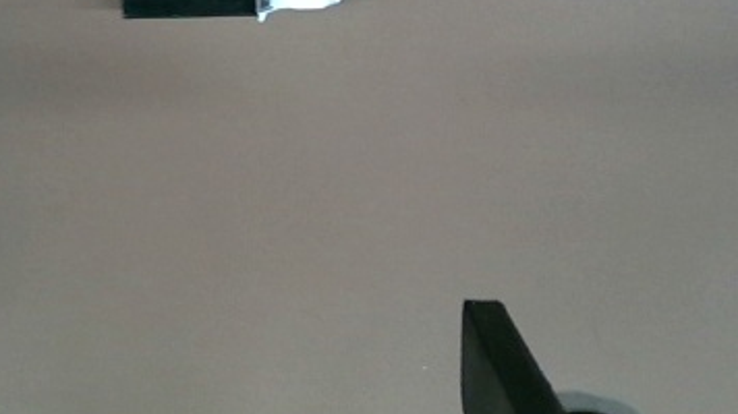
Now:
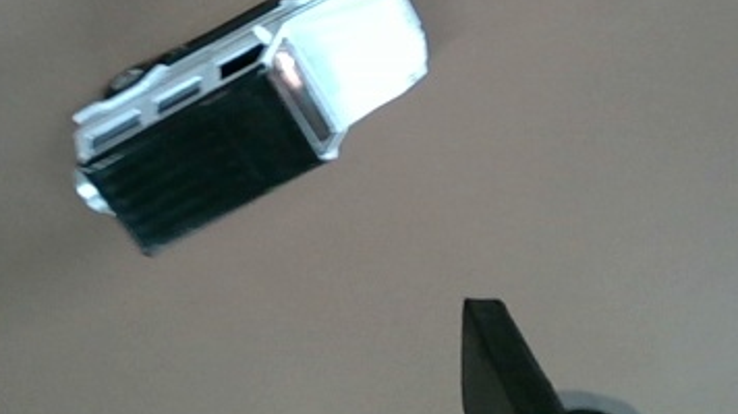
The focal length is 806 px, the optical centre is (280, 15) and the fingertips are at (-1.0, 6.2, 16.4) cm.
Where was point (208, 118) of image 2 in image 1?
out of view
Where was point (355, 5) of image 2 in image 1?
out of view
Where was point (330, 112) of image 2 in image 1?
out of view
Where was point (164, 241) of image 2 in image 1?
[140, 15]
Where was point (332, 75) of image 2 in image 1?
out of view
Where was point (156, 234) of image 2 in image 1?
[138, 7]
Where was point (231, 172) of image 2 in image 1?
out of view
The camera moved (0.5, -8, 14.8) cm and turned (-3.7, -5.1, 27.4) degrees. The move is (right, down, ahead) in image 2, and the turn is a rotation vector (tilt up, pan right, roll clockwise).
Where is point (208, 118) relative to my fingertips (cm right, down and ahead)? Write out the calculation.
Match in image 1: out of view, so can't triangulate
Estimated depth ≈ 26.5 cm
Right of the camera = (x - centre x) × depth / focal length = (208 - 280) × 26.5 / 806 = -2.4 cm
Down from the camera = (y - centre y) × depth / focal length = (118 - 15) × 26.5 / 806 = 3.4 cm
Offset = (right, down, depth) - fingertips = (-2.4, 3.4, 26.5) - (-1.0, 6.2, 16.4) = (-1.4, -2.8, 10.1) cm
Between the fingers? no
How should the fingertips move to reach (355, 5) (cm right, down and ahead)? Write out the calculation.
Match in image 1: out of view, so can't triangulate
Estimated depth ≈ 27.7 cm
Right of the camera = (x - centre x) × depth / focal length = (355 - 280) × 27.7 / 806 = 2.6 cm
Down from the camera = (y - centre y) × depth / focal length = (5 - 15) × 27.7 / 806 = -0.3 cm
Offset = (right, down, depth) - fingertips = (2.6, -0.3, 27.7) - (-1.0, 6.2, 16.4) = (3.6, -6.5, 11.3) cm
Between the fingers? no
